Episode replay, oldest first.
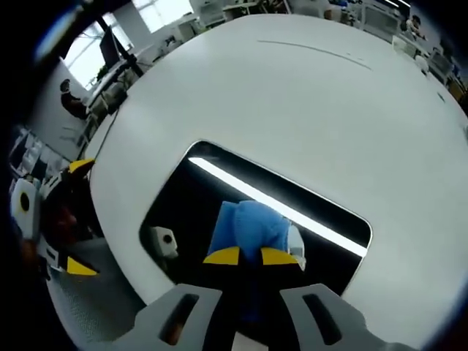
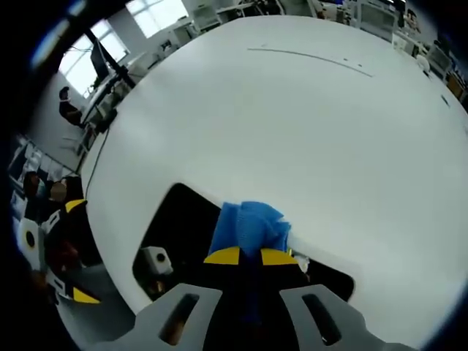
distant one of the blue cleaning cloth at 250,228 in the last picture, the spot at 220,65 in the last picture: The spot at 220,65 in the last picture
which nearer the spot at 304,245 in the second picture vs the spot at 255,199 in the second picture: The spot at 304,245 in the second picture
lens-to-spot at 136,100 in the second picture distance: 35.5 cm
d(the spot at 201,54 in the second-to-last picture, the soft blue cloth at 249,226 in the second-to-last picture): 48.9 cm
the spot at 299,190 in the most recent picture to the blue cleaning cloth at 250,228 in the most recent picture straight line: 6.6 cm
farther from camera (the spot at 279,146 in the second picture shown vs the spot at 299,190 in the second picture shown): The spot at 279,146 in the second picture shown
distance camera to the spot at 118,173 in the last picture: 23.8 cm
